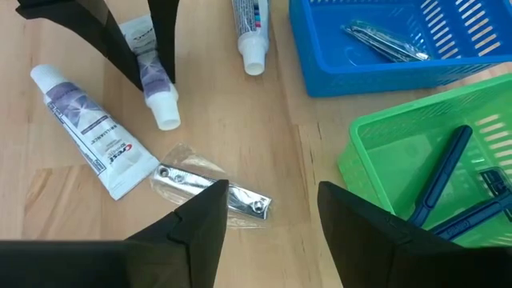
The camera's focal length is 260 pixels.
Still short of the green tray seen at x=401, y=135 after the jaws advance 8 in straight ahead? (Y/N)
N
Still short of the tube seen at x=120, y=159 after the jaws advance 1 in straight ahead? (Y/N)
Y
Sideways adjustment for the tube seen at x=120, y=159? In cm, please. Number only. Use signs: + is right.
-10.0
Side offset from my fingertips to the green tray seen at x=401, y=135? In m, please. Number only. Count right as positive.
0.099
